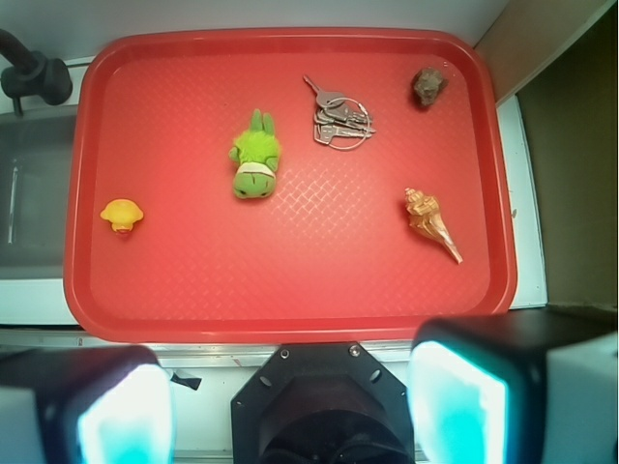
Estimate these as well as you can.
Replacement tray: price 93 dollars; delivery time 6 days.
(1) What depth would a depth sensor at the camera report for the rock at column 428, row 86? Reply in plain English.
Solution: Depth: 29.6 cm.
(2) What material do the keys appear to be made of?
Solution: Silver-coloured metal
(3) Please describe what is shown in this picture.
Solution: The picture shows a red tray, viewed from above, holding a small yellow toy, a green plush toy, a ring of keys, a brown rock-like object and a spiral seashell, with parts of a gripper visible along the bottom edge.
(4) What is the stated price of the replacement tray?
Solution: 93 dollars
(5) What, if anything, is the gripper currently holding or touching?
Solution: The gripper does not appear to be holding or touching anything.
